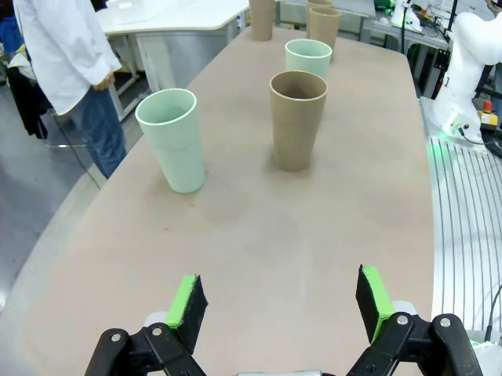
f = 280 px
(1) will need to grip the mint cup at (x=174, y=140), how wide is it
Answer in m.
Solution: about 0.074 m
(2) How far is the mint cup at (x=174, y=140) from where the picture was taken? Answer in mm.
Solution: about 381 mm
